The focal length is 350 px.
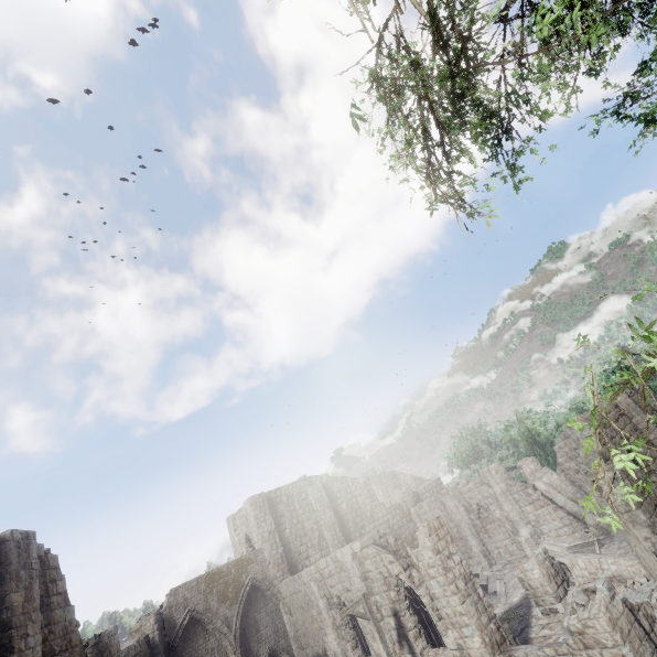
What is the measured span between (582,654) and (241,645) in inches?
756

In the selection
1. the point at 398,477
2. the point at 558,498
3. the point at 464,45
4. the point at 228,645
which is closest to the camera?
the point at 464,45

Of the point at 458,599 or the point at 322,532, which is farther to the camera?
the point at 322,532

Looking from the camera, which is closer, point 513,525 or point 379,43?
point 379,43

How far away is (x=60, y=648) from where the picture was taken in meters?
13.0

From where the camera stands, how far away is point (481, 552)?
2651cm

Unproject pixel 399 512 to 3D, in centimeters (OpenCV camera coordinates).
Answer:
(659, 1703, 3191)

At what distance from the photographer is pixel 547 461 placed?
31.3m

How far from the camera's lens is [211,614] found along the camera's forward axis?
67.6ft

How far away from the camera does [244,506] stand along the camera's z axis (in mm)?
27003

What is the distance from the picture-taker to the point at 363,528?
29.3m

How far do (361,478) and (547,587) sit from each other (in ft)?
61.7

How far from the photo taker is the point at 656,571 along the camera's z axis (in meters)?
9.35

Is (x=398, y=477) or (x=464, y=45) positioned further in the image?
(x=398, y=477)

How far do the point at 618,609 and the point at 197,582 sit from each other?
2141cm

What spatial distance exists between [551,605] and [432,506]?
16.6 meters

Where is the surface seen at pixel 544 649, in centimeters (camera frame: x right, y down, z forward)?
(676, 1011, 1067)

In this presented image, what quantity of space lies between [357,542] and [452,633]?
5444 millimetres

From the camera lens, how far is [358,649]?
1810cm

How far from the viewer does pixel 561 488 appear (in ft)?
74.2

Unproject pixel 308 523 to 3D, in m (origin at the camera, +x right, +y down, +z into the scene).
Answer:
(-1.56, 15.45, 27.48)

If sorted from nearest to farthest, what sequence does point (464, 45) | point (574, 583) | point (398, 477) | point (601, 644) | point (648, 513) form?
point (464, 45) → point (601, 644) → point (648, 513) → point (574, 583) → point (398, 477)

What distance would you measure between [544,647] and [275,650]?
1753 cm
